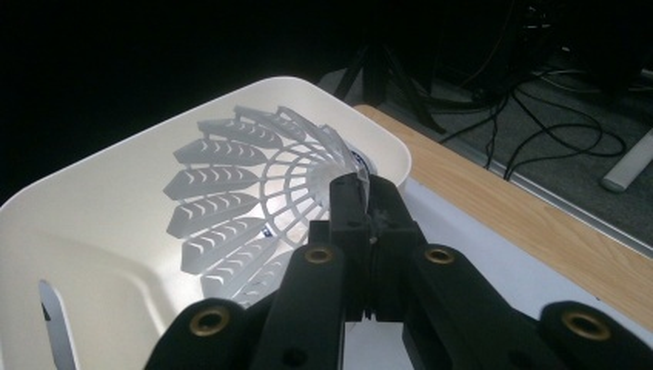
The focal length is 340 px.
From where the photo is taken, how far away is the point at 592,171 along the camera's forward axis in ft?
4.017

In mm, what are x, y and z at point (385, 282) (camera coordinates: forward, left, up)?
(79, -14, -23)

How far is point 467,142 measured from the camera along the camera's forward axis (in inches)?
55.17

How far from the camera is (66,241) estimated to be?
27.4 cm

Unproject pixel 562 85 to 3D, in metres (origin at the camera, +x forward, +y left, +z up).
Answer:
(1.603, -1.144, 0.478)

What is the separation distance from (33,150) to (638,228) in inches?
74.71

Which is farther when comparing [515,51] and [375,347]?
[515,51]

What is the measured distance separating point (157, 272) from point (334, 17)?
1.383 m

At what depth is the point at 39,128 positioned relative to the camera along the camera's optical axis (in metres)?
0.992

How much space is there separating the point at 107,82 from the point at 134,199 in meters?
0.955

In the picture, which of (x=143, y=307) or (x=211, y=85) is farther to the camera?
(x=211, y=85)

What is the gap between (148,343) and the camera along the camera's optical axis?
11.88 inches

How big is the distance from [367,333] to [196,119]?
245 millimetres

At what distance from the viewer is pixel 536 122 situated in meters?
1.443

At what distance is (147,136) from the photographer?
0.922ft

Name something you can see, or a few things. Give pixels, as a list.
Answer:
- shuttlecock (253, 198)

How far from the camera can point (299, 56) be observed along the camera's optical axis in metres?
1.459

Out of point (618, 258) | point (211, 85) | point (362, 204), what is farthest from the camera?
point (211, 85)
